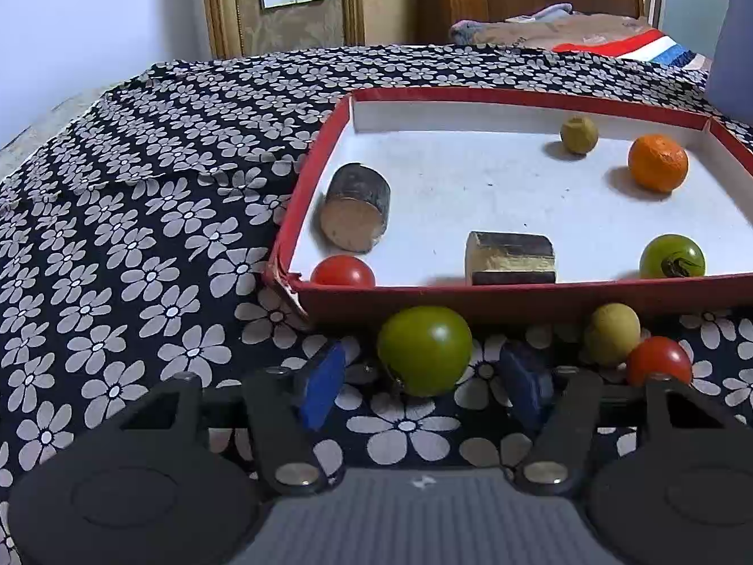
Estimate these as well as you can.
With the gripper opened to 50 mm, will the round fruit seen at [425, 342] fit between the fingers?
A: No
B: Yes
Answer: B
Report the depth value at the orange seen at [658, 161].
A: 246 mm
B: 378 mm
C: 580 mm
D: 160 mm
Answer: A
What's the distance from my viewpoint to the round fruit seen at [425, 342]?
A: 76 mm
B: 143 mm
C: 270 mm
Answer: B
